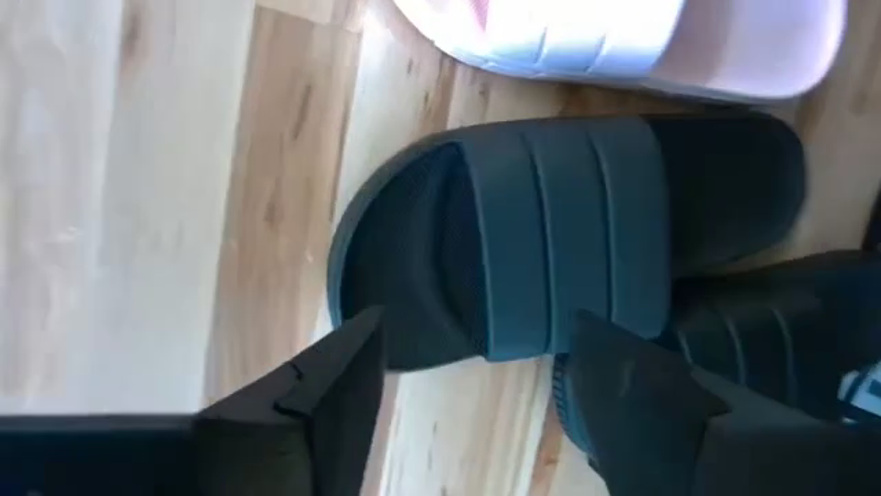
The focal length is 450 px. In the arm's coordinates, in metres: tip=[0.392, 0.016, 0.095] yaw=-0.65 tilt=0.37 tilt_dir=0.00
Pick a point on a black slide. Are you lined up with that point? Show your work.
Black slide: pixel (552, 236)
Spot straight below the gripper: (413, 275)
Offset right in the image ≈ 0.051 m
Offset up in the image ≈ 0.017 m
Image right, in the arm's axes = (cos(yaw), sin(yaw)) = (cos(-0.65), sin(-0.65)) = (0.796, -0.605)
Image up, in the arm's axes = (-sin(yaw), cos(yaw)) = (0.605, 0.796)
Move = offset right · image right + offset up · image up = 0.051 · (0.796, -0.605) + 0.017 · (0.605, 0.796) = (0.051, -0.017) m
New position = tip + move = (0.392, 0.016) + (0.051, -0.017) = (0.443, -0.001) m
Distance to move = √(0.051² + (-0.017)²) = 0.054 m
Lined up (within 0.02 m)? 0.054 ≥ 0.02, so no
